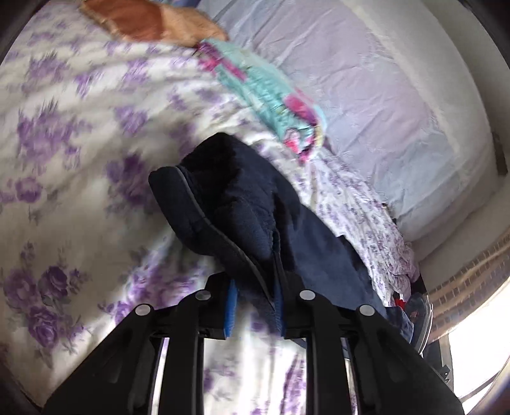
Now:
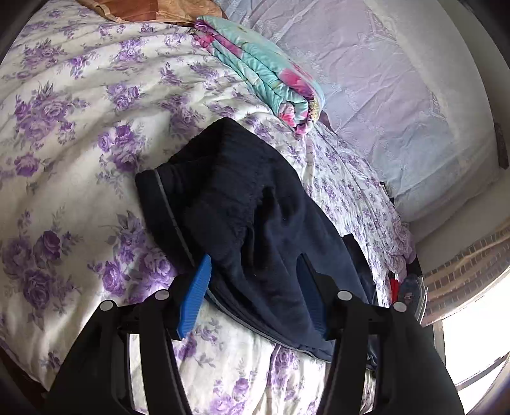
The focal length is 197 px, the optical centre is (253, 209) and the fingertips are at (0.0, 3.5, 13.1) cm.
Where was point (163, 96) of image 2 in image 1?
[171, 123]
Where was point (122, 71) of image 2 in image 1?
[129, 93]
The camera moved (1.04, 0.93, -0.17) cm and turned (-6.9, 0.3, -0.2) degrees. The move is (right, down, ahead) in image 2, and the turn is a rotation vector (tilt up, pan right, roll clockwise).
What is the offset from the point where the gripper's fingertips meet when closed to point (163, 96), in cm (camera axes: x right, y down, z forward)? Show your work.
Match in image 1: (171, 123)
Lens distortion: too large to triangulate
Depth by eye: about 18.3 cm
Right of the camera: about -10.4 cm
Down from the camera: about -13.1 cm
From the fingertips = (right, down, depth) - fingertips = (-10.4, -13.1, 18.3) - (0.0, 3.5, 13.1) = (-10.4, -16.6, 5.2) cm
Between the fingers? no
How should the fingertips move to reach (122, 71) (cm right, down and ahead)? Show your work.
Match in image 1: (129, 93)
Lens distortion: too large to triangulate
Depth by eye: about 14.5 cm
Right of the camera: about -15.2 cm
Down from the camera: about -16.0 cm
From the fingertips = (right, down, depth) - fingertips = (-15.2, -16.0, 14.5) - (0.0, 3.5, 13.1) = (-15.2, -19.5, 1.4) cm
Between the fingers? no
